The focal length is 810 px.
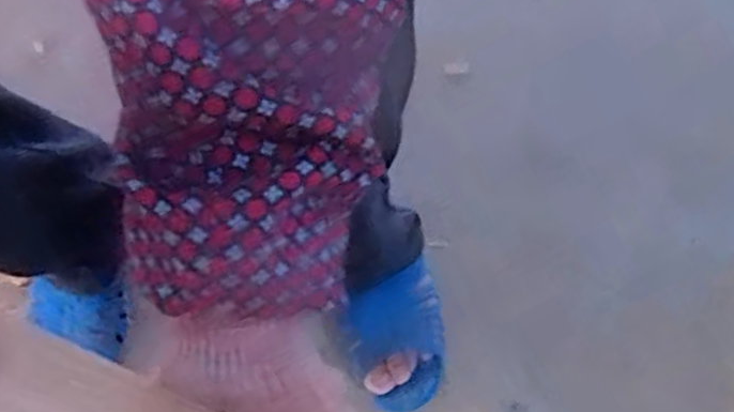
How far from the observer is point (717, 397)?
2.047 ft

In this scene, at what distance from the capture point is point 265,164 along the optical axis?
33.8cm

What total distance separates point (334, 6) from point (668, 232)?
0.543m

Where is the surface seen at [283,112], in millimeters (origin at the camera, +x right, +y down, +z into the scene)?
(-32, -36, 314)

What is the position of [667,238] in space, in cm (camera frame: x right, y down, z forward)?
(28.4, 3.0, 74.4)

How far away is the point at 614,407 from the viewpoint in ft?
2.065

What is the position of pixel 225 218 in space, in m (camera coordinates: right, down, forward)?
(-0.054, 0.005, 0.314)

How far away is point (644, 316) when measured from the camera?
27.03 inches

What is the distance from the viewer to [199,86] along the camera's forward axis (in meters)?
0.300

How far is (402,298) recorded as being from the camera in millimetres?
683

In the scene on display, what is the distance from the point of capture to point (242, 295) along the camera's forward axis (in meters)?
0.321

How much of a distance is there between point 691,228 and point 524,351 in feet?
0.711

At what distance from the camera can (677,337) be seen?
66.8cm

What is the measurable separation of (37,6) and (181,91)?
0.765m

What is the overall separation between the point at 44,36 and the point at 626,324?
2.392ft

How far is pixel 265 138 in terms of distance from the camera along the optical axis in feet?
1.100
